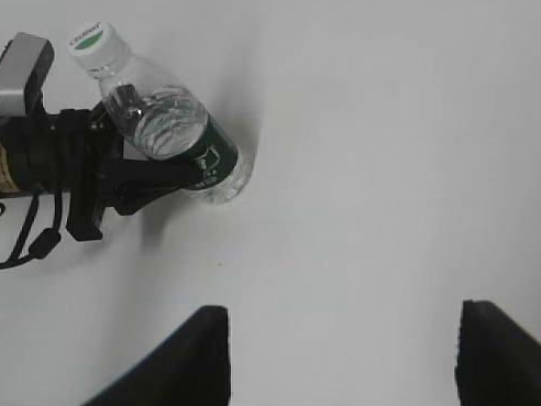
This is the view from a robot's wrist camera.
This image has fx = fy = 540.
Suppose the image is a map with north at the top. Is the cap @ x=97, y=44 north of the bottle @ x=151, y=107?
A. no B. yes
B. yes
Would a rule saying the gripper must be to the left of the bottle @ x=151, y=107, in the camera's view, be satisfied?
A. no B. yes
A. no
To find the cap @ x=97, y=44 in a copy of this photo rotated 180 degrees, should you look on the right or left?
A. left B. right
B. right
Trimming the image from the top edge downward, which of the bottle @ x=151, y=107 or the cap @ x=97, y=44 stays visible longer?
A. the cap B. the bottle
B. the bottle
